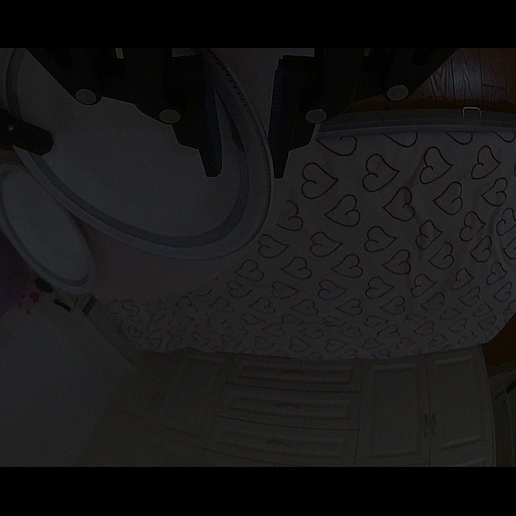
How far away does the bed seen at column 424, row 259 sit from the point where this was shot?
68.0 cm
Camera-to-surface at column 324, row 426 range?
118.2 cm
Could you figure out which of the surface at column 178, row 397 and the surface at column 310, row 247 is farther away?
the surface at column 178, row 397
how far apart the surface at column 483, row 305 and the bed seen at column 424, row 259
38.8 cm
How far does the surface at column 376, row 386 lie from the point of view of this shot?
127.8 cm
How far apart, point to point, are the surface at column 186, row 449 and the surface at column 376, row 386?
104.7 cm
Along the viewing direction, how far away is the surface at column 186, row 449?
119.0 cm
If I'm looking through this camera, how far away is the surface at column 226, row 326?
108.5 cm
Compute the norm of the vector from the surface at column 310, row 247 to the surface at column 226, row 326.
52.7 cm
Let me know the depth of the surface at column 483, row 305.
74.6 cm
